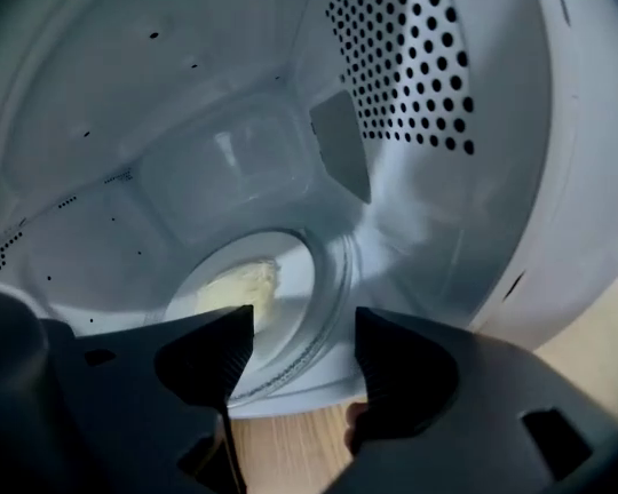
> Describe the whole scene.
The view looks into a white cavity that appears to be the inside of a microwave, with a patch of round holes and a grey panel on its walls. A pale yellowish lump rests on a round white dish, which sits on a clear round tray. Two dark gripper fingers are in the foreground, and a light wood-like surface shows below.
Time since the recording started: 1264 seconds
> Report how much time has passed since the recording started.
1264 seconds
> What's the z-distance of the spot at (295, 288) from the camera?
127 mm
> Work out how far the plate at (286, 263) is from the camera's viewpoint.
149 mm
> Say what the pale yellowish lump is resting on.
The pale yellowish lump is on a round white plate.
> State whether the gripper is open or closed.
The gripper is open, with a gap between its two black fingertips.
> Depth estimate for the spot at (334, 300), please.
116 mm
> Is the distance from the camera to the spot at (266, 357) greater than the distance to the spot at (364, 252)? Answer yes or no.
No
